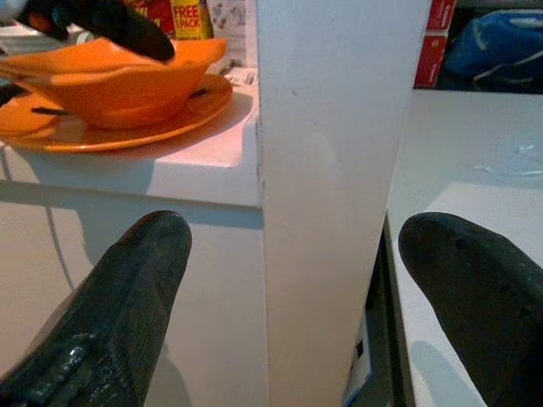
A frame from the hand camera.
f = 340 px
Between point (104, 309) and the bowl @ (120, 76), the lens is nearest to point (104, 309).
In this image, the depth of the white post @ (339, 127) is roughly 210 millimeters.
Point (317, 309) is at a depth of 309 millimeters.
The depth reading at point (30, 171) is 282 millimeters.
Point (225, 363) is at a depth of 400 millimeters.
